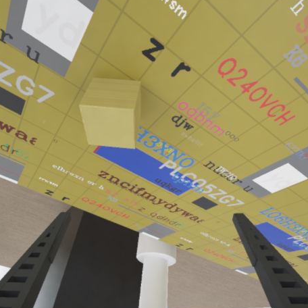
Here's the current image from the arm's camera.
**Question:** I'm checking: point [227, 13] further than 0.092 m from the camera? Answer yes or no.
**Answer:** yes

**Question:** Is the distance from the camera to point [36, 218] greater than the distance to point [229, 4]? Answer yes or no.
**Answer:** yes

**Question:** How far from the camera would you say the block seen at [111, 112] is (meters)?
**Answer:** 0.166 m

